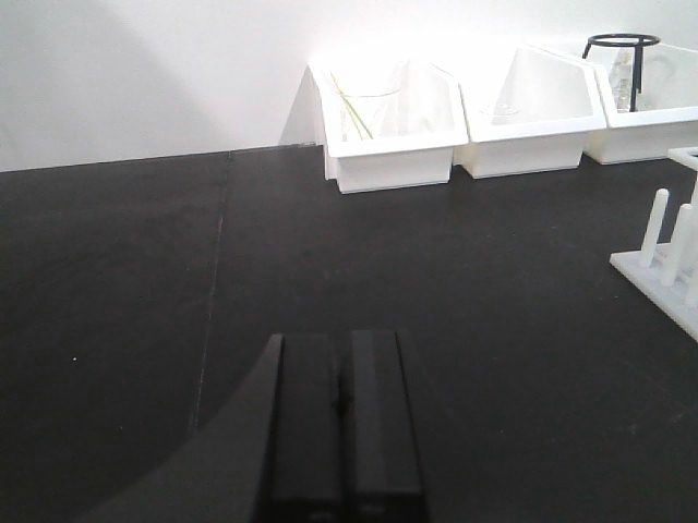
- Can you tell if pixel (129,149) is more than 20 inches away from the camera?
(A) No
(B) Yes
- B
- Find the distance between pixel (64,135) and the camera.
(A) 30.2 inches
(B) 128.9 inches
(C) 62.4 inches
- A
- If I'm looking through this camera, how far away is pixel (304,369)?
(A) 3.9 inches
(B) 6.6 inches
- A
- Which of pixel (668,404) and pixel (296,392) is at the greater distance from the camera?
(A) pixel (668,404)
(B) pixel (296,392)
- A
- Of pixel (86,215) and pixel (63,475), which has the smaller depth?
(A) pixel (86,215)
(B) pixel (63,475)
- B
